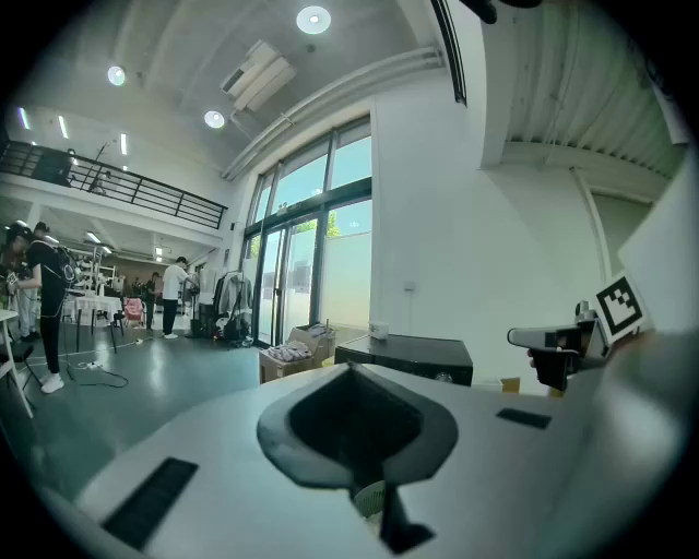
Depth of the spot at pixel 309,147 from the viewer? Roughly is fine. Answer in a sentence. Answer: The depth of the spot at pixel 309,147 is 3.2 metres.
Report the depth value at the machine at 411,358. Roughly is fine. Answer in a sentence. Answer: From where the picture was taken, the machine at 411,358 is about 0.6 metres away.
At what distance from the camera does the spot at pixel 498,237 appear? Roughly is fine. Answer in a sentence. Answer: By my estimate, the spot at pixel 498,237 is 1.1 metres from the camera.
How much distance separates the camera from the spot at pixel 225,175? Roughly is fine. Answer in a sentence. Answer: The range from the camera to the spot at pixel 225,175 is 4.0 metres.
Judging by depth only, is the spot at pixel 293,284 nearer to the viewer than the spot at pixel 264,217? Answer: yes
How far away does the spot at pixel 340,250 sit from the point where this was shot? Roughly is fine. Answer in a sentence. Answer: From the viewpoint of this photo, the spot at pixel 340,250 is 2.3 metres away.
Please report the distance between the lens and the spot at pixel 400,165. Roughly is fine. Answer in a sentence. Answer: In this image, the depth of the spot at pixel 400,165 is roughly 1.6 metres.
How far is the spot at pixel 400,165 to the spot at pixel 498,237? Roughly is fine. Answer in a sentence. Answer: Measured in 3D, the distance from the spot at pixel 400,165 to the spot at pixel 498,237 is 1.3 metres.
